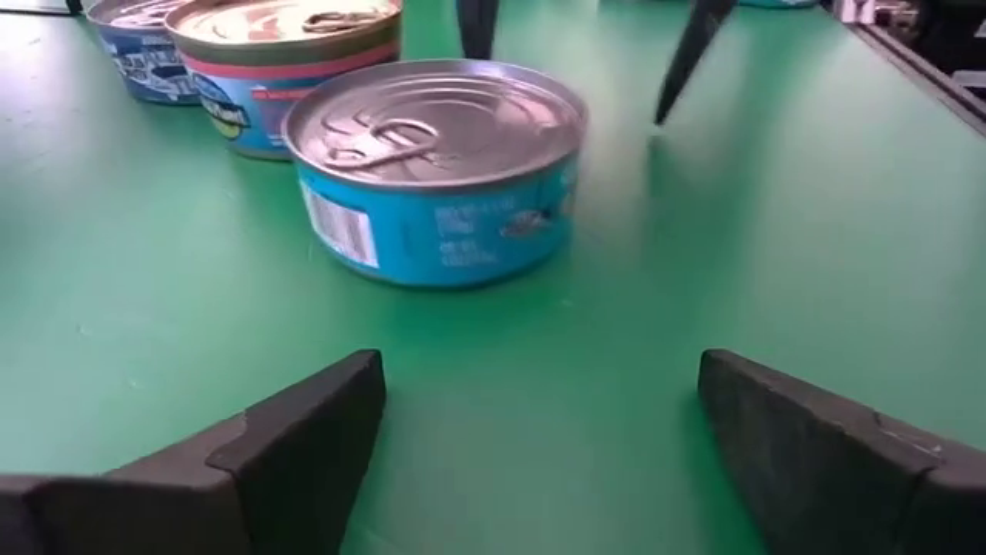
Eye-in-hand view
the blue-sided can at [435, 167] grasp width (m): 0.07
viewer distance to the blue-sided can at [435, 167] (m): 0.12
